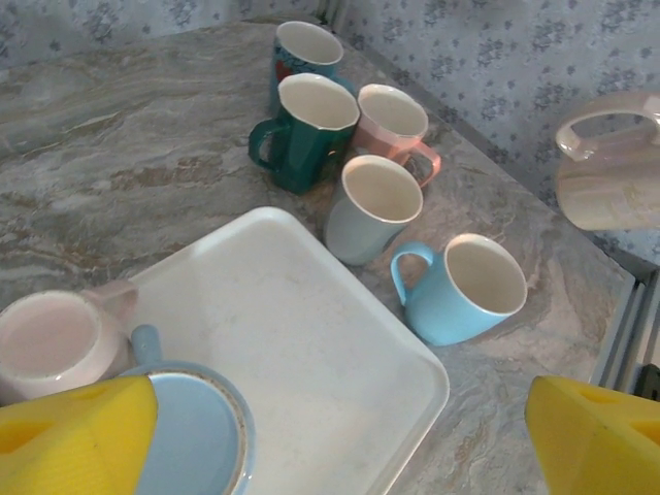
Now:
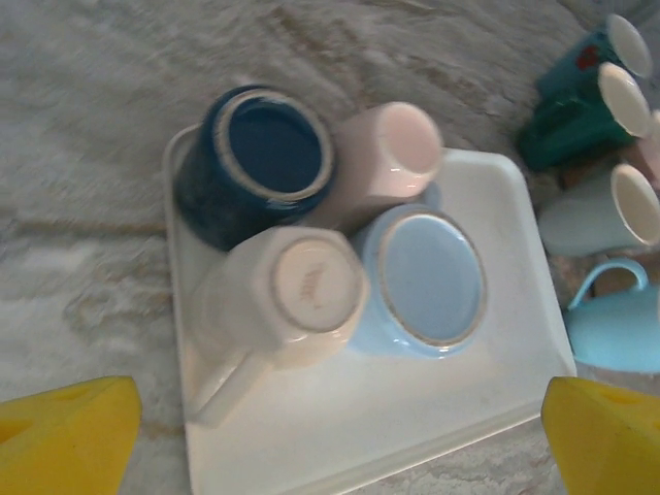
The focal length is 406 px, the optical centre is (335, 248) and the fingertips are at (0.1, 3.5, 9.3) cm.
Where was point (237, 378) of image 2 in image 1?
out of view
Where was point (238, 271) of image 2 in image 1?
out of view
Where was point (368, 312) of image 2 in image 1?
out of view
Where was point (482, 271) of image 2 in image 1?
[227, 396]
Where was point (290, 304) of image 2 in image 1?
out of view
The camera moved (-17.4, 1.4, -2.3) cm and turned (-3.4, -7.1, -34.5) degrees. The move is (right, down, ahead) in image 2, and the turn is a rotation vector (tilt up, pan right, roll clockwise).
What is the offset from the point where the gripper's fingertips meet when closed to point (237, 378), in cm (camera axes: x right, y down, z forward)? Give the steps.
Match in image 1: out of view, so can't triangulate
Depth: about 20.2 cm
Right of the camera = (x - centre x) * depth / focal length = (237 - 335) * 20.2 / 406 = -4.9 cm
Down from the camera = (y - centre y) * depth / focal length = (378 - 248) * 20.2 / 406 = 6.5 cm
Offset = (right, down, depth) - fingertips = (-4.9, 6.5, 20.2) - (0.1, 3.5, 9.3) = (-5.0, 3.0, 10.9) cm
Between the fingers? no
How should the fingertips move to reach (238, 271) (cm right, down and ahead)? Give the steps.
Match in image 1: out of view, so can't triangulate
Depth: about 19.4 cm
Right of the camera = (x - centre x) * depth / focal length = (238 - 335) * 19.4 / 406 = -4.6 cm
Down from the camera = (y - centre y) * depth / focal length = (271 - 248) * 19.4 / 406 = 1.1 cm
Offset = (right, down, depth) - fingertips = (-4.6, 1.1, 19.4) - (0.1, 3.5, 9.3) = (-4.7, -2.4, 10.1) cm
Between the fingers? no
